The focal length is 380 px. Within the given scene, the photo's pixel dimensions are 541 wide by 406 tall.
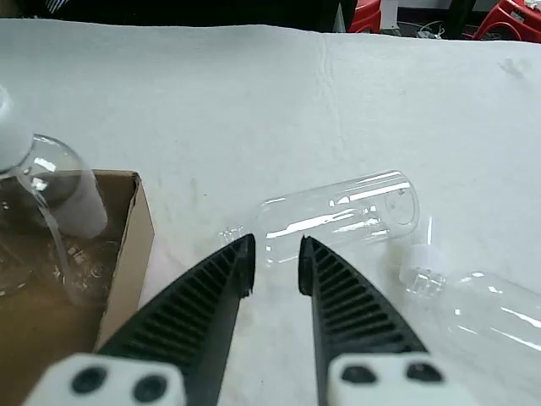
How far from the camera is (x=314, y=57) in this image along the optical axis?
0.36 m

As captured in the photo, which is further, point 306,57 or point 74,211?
point 306,57

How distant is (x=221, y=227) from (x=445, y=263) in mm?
136

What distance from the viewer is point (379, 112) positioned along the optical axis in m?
0.32

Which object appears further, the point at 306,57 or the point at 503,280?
the point at 306,57

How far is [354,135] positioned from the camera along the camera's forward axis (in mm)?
296

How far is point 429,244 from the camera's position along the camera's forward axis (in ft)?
0.78

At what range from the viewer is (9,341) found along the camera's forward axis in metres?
0.19

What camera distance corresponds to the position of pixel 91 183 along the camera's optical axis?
0.16 meters

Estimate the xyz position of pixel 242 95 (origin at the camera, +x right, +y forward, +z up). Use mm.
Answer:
(-31, 320, 91)

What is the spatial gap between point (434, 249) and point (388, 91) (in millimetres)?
161

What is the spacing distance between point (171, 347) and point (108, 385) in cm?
1.8

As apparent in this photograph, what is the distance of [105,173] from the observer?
18.8cm

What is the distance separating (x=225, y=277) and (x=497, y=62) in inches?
15.32

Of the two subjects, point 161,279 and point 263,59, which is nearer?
point 161,279

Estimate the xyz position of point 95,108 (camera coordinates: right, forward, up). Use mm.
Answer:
(-144, 299, 74)

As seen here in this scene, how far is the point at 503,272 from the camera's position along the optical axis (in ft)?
0.74
